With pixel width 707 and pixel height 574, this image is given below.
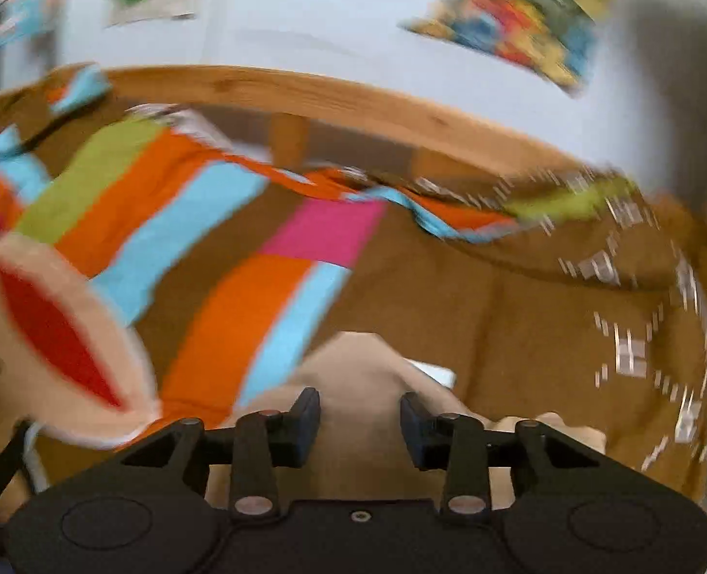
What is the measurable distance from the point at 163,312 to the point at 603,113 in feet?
1.84

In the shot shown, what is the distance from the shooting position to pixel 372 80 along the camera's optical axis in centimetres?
44.0

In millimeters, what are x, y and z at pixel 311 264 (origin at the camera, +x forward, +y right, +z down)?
(324, -37, -20)

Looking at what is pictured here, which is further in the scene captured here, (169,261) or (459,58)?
(459,58)

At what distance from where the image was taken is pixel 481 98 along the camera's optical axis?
0.41 m

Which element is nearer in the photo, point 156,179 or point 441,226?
point 441,226

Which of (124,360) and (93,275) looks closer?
(124,360)

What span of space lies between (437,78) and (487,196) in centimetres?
18.6

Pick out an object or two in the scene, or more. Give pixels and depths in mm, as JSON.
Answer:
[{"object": "wall pictures", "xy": [512, 22], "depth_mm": 345}]

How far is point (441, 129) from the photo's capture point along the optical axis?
1.271ft

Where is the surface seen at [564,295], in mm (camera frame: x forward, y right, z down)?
(264, 172, 5)

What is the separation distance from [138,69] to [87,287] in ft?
1.28

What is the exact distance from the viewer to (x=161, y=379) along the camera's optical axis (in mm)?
239

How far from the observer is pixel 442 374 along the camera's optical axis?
0.815ft

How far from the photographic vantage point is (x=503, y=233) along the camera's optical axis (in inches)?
12.70

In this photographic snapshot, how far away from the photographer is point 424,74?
0.42 m

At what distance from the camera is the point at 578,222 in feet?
0.95

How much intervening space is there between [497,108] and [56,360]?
0.56 m
